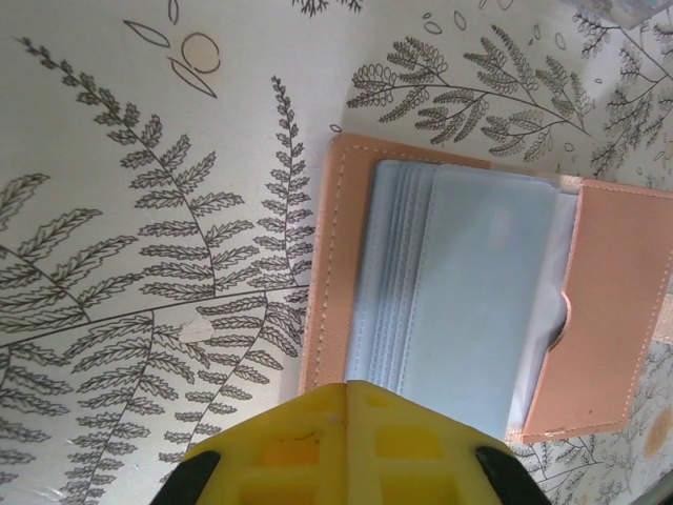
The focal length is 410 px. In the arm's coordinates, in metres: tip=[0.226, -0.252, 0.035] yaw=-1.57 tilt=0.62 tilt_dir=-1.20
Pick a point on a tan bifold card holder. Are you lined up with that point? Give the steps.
Tan bifold card holder: at (496, 294)
Spot straight below the gripper: (317, 377)
Gap right in the image ≈ 0.056 m
Gap up in the image ≈ 0.014 m
Image right, in the arm's axes = (cos(yaw), sin(yaw)) = (cos(-1.57), sin(-1.57)) = (0.001, -1.000)
Image up, in the arm's axes = (-sin(yaw), cos(yaw)) = (1.000, 0.001)
Move = gap right * image right + gap up * image up = 0.056 * (0.001, -1.000) + 0.014 * (1.000, 0.001) = (0.014, -0.056) m
Target = tip + move = (0.226, -0.252) + (0.014, -0.056) = (0.240, -0.308) m
Distance to move = sqrt(0.014^2 + (-0.056)^2) = 0.058 m
Lined up (within 0.02 m)? 0.058 >= 0.02, so no
